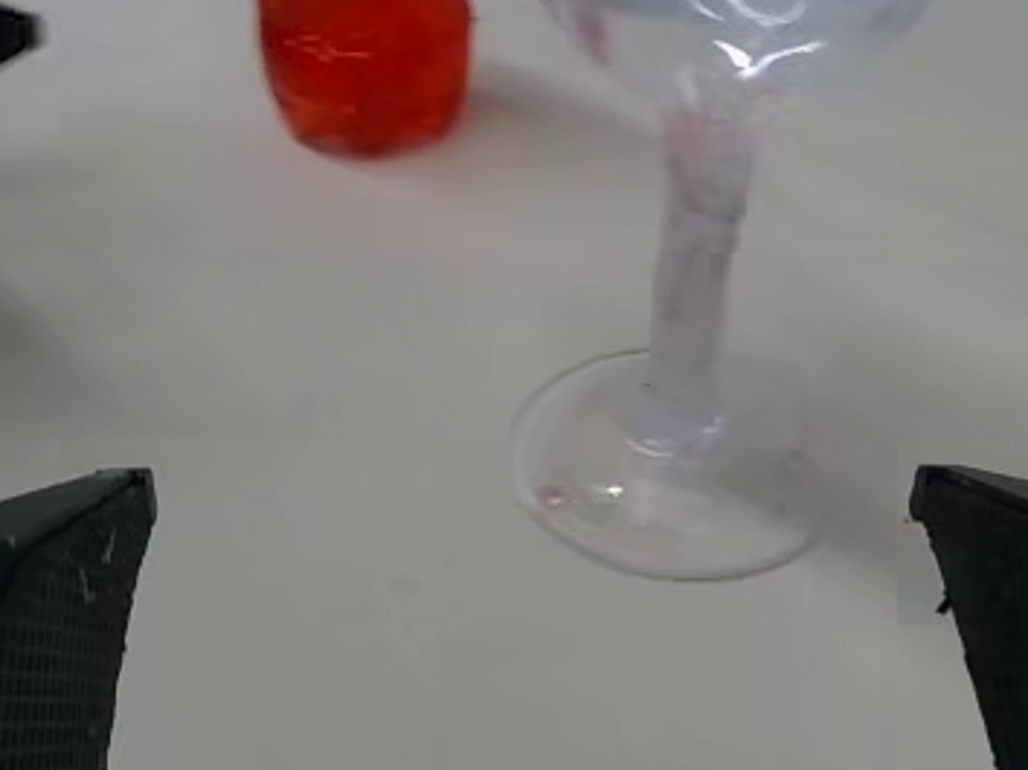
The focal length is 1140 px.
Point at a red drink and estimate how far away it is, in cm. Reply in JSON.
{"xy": [364, 13], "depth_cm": 31.6}
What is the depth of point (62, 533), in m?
0.081
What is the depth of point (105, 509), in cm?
9.0
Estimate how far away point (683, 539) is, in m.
0.221
